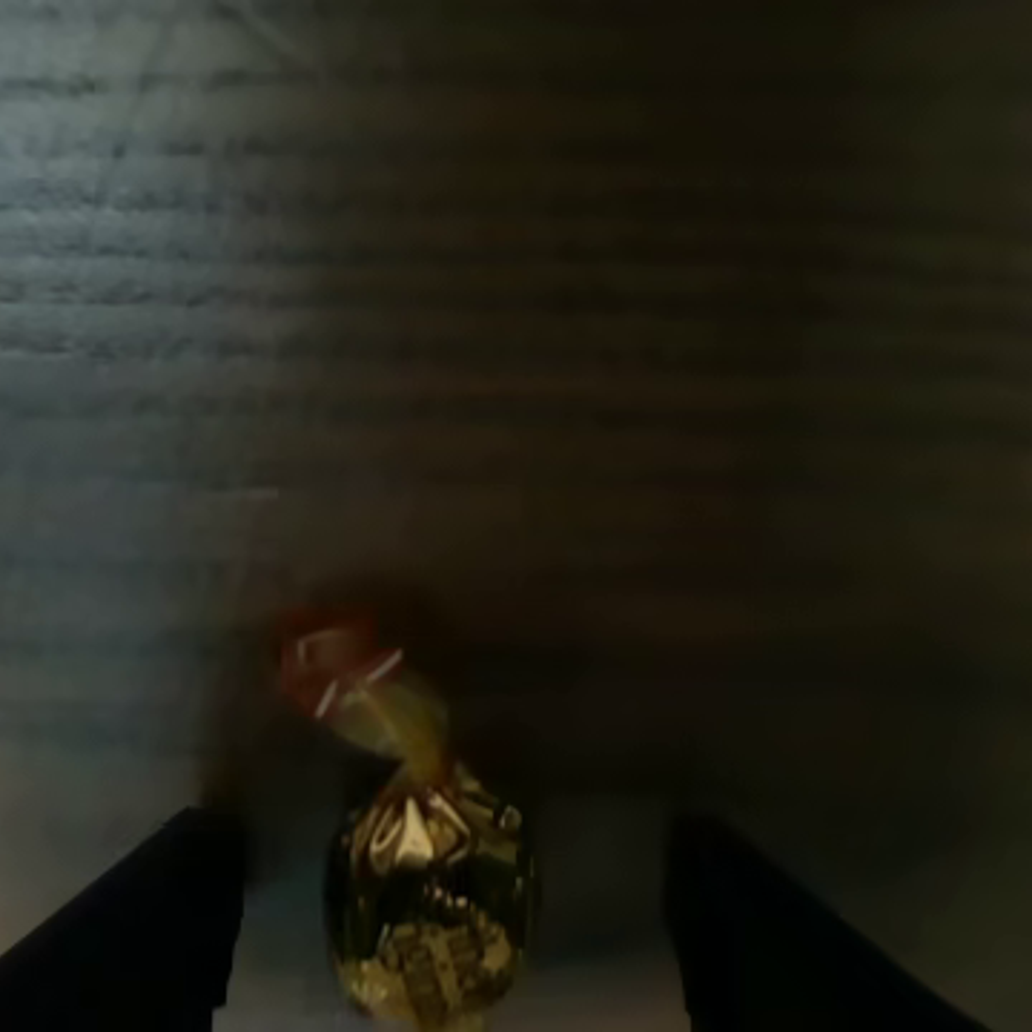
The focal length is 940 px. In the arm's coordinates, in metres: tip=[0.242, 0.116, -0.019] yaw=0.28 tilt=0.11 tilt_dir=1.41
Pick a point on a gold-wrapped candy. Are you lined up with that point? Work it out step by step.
Gold-wrapped candy: at (431, 878)
Going straight down, the gripper lands at: (468, 813)
Gap right in the image ≈ -0.004 m
Gap up in the image ≈ 0.005 m, ignoring height (the point only appears below the landing spot because of the viewpoint)
Image right, in the arm's axes = (cos(yaw), sin(yaw)) = (cos(0.28), sin(0.28)) = (0.961, 0.276)
Image up, in the arm's axes = (-sin(yaw), cos(yaw)) = (-0.276, 0.961)
Move = gap right * image right + gap up * image up = -0.004 * (0.961, 0.276) + 0.005 * (-0.276, 0.961) = (-0.005, 0.004) m
Goal = tip + move = (0.242, 0.116) + (-0.005, 0.004) = (0.237, 0.120) m
Length of the move = sqrt((-0.005)^2 + 0.004^2) = 0.006 m
Lined up (within 0.02 m)? 0.006 < 0.02, so yes
